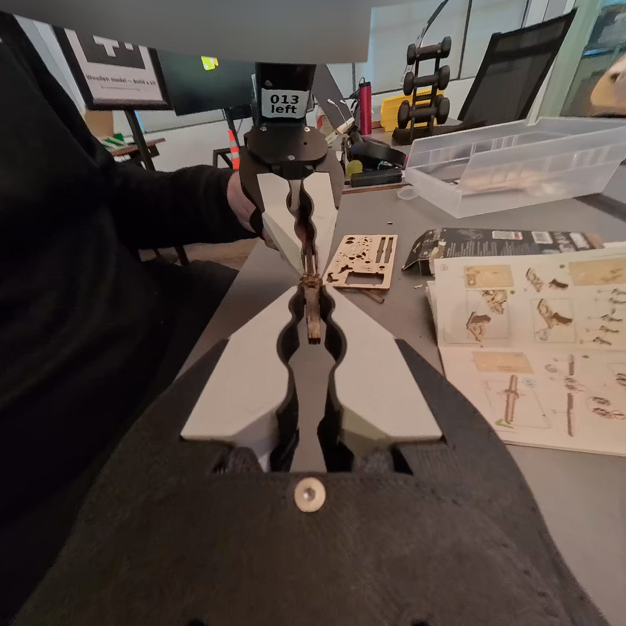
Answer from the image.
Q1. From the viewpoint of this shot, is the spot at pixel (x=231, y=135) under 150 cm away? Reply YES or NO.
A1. NO.

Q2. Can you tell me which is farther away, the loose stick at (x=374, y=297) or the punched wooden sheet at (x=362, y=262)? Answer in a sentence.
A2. Of the loose stick at (x=374, y=297) and the punched wooden sheet at (x=362, y=262), the one sitting further away is the punched wooden sheet.

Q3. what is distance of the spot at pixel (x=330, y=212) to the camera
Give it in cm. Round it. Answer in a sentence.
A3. The camera is separated from the spot at pixel (x=330, y=212) by 21 cm.

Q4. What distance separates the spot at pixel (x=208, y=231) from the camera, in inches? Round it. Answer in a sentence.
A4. From the lens, the spot at pixel (x=208, y=231) is about 14 in away.

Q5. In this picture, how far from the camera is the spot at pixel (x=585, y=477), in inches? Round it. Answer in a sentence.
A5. The z-distance from the camera to the spot at pixel (x=585, y=477) is 6 in.

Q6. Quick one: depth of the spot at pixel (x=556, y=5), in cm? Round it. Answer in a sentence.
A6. In this image, the depth of the spot at pixel (x=556, y=5) is roughly 325 cm.

